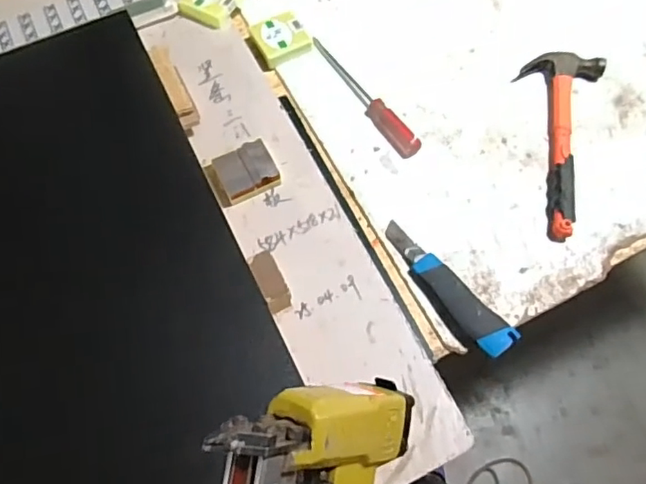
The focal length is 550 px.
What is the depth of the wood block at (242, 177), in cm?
62.0
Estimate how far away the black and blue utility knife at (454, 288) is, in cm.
57.9
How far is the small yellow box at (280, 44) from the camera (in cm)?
72.7
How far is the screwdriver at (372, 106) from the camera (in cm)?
69.1
